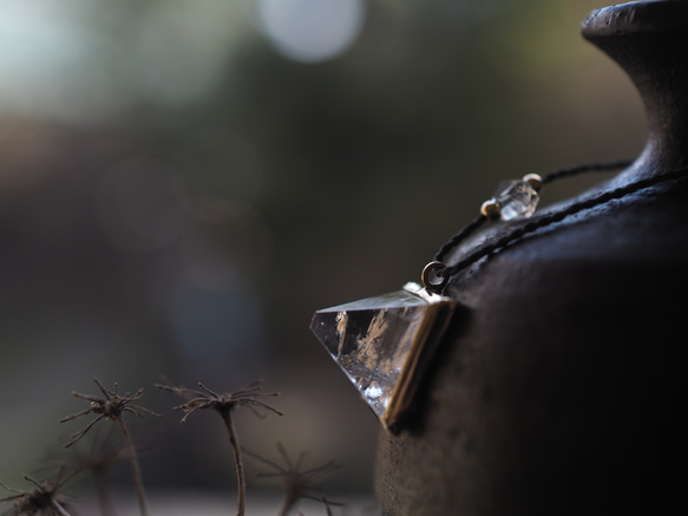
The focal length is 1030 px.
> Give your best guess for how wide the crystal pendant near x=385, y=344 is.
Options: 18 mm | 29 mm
18 mm
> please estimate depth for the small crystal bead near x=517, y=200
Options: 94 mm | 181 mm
181 mm
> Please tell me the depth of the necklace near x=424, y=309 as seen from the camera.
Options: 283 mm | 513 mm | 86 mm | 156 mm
156 mm
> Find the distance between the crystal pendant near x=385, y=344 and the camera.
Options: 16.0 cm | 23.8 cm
16.0 cm
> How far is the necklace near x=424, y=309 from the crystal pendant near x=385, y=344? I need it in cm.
0.9 cm
